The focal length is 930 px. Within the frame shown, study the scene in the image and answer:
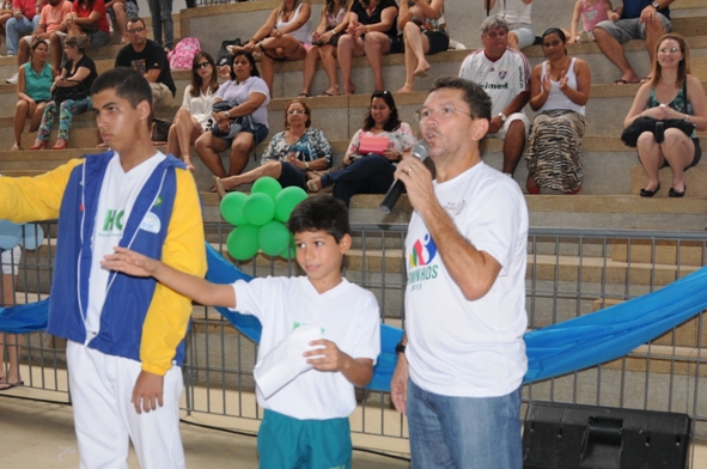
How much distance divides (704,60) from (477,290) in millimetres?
7152

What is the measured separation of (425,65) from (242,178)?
2.39 metres

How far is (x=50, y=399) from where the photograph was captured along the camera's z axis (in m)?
6.81

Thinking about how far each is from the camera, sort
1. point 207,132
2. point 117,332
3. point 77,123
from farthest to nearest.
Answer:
1. point 77,123
2. point 207,132
3. point 117,332

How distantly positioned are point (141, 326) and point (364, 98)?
20.5ft

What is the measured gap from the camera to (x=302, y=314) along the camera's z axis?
10.7ft

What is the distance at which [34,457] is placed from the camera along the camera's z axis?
548cm

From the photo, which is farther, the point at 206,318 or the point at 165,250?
the point at 206,318

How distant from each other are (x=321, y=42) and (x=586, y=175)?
3385 millimetres

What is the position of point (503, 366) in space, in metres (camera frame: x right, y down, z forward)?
(0.47, 0.42, 2.96)

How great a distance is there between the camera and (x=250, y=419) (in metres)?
6.13

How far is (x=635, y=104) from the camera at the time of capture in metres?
7.85

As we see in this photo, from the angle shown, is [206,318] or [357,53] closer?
[206,318]

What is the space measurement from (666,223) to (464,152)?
4805 millimetres

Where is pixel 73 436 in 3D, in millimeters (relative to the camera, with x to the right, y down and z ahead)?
(-1858, 1338, 5946)

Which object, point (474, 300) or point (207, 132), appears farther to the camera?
point (207, 132)

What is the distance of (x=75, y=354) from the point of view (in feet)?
11.6

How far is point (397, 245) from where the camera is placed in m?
7.49

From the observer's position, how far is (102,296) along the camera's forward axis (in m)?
3.45

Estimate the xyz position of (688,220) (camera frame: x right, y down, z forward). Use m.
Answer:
(2.52, -0.09, 7.36)

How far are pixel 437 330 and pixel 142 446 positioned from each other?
4.16 feet

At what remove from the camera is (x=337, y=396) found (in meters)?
3.21

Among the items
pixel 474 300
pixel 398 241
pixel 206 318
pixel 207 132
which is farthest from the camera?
pixel 207 132
